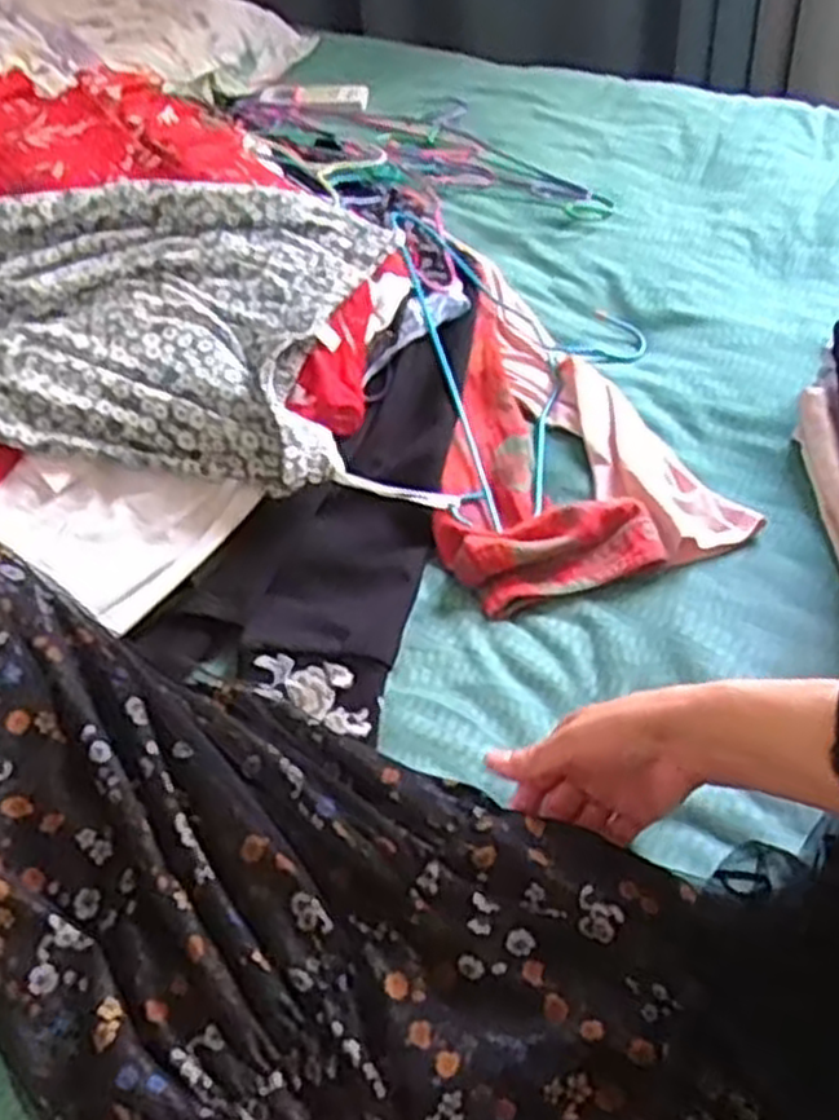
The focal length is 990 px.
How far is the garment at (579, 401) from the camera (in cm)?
81.6
